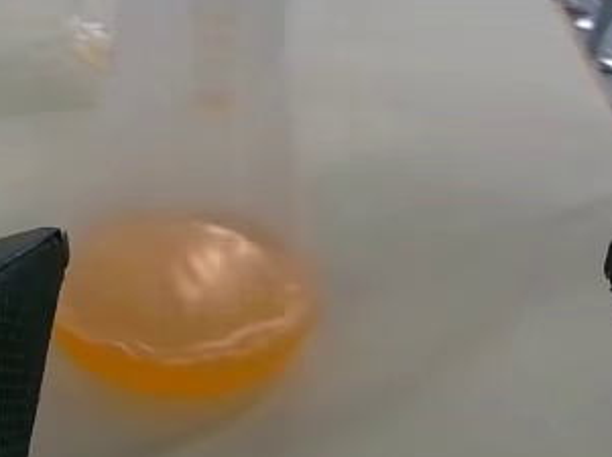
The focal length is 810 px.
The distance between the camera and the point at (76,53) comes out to 41.4 cm.
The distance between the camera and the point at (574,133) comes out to 42.9 cm.
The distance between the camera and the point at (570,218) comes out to 33.7 cm.
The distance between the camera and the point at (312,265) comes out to 26.6 cm.
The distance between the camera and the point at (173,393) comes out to 20.6 cm.
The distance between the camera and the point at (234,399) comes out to 20.8 cm.
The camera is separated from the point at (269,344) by 22.1 cm.
